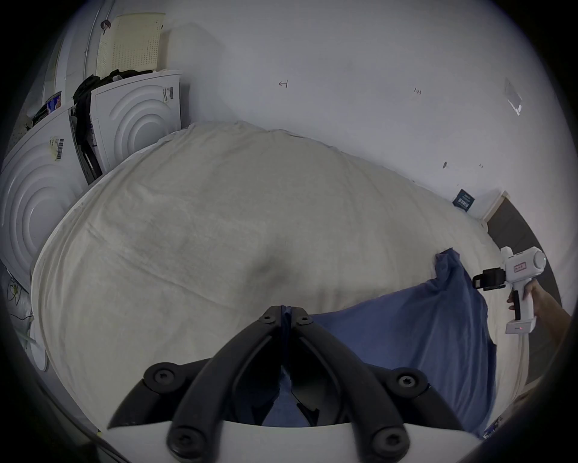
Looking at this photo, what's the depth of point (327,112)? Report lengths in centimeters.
Maybe 70.5 centimeters.
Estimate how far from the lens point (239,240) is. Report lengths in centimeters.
Point (239,240) sits about 27.3 centimeters away.
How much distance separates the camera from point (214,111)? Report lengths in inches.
32.0 inches, roughly.
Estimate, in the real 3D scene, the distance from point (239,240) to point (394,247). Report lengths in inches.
Close to 12.8 inches.
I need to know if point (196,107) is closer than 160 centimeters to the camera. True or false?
True
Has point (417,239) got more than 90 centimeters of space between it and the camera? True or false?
False
